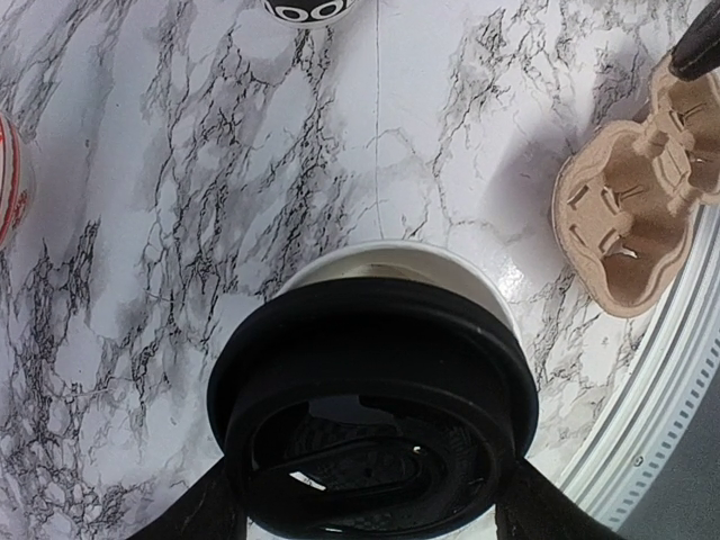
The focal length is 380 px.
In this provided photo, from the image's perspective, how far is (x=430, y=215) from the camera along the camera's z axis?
217mm

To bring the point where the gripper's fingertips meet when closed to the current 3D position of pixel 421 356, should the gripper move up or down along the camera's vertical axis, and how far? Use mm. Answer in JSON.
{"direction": "up", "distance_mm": 38}

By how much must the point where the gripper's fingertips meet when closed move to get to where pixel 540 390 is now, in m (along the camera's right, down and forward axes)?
(0.117, 0.024, 0.140)

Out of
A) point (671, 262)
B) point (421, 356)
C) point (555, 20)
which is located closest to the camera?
point (421, 356)

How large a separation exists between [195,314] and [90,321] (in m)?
0.086

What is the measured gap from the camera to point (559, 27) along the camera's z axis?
207 mm

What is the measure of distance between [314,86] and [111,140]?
0.459 ft

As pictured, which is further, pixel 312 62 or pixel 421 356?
pixel 312 62

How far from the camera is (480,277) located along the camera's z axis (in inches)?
8.61

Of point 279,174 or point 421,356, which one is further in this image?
point 279,174

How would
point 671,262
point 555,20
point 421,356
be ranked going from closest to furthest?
point 421,356 < point 671,262 < point 555,20

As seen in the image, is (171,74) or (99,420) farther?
(99,420)

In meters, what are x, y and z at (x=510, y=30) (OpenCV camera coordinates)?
(0.096, -0.166, 0.207)

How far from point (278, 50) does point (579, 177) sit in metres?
0.192

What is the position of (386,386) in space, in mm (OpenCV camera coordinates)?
(3, 20, 67)

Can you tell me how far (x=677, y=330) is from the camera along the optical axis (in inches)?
9.40

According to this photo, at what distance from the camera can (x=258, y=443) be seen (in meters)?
0.079

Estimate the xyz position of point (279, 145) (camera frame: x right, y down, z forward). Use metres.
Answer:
(-0.051, -0.077, 0.209)

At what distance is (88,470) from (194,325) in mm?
177

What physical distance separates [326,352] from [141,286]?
0.647 ft

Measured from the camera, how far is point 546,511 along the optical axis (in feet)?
0.201

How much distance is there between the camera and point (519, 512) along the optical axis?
0.240ft

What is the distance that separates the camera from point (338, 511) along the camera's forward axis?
88 mm

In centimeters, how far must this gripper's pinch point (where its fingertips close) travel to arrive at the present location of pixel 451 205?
16.4

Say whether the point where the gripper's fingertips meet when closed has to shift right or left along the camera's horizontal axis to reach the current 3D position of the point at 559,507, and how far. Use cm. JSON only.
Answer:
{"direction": "right", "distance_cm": 3.8}

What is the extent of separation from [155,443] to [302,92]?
0.255 m

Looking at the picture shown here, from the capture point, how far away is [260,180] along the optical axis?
0.210 meters
